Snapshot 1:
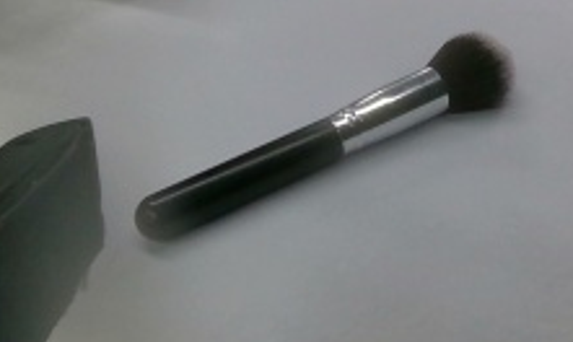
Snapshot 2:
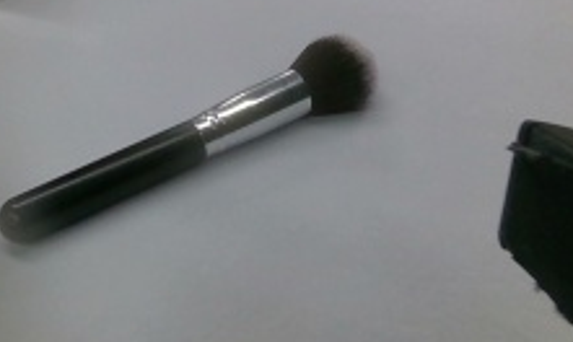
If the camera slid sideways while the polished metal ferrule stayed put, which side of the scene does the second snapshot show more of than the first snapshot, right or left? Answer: right
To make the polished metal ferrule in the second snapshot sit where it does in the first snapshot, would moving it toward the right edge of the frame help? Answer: yes
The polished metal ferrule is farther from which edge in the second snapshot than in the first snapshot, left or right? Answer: right
